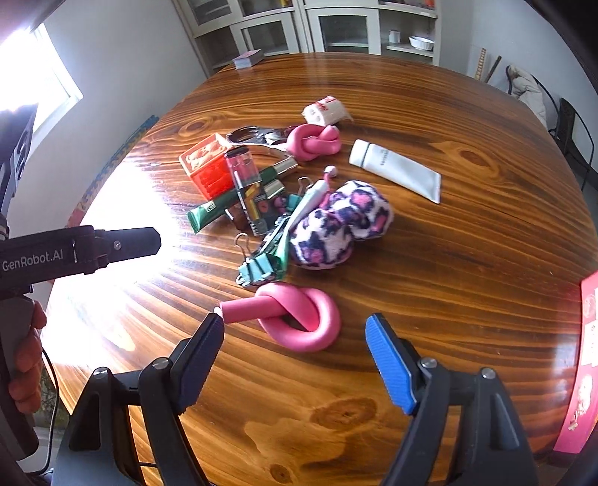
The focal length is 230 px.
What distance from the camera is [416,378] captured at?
0.066 m

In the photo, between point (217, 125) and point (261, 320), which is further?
point (217, 125)

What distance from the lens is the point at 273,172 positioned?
0.721 feet

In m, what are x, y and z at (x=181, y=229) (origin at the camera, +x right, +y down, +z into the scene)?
(-0.126, -0.029, 0.236)

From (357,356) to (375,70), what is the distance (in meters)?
0.542

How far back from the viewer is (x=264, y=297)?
157mm

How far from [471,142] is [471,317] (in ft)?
0.818

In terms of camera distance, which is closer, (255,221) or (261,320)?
(261,320)

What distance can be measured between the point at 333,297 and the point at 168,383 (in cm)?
13.4

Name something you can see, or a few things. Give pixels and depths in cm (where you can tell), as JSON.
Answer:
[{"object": "orange cube", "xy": [207, 165], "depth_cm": 19.7}, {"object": "spotted plush", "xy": [338, 224], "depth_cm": 16.0}, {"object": "white tube", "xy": [398, 170], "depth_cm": 19.6}, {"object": "small white packet", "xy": [325, 110], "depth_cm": 23.9}, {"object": "container", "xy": [583, 363]}, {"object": "green tube", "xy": [232, 198]}]

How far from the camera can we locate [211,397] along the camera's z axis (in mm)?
153

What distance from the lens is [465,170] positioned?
0.204m

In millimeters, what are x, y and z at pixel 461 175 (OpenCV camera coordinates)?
(193, -91, 201)

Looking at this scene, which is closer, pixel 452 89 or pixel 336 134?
pixel 336 134

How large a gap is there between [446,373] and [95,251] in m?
0.158

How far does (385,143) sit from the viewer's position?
0.240m

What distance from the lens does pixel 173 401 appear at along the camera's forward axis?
0.057 meters

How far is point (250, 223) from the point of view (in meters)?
0.217
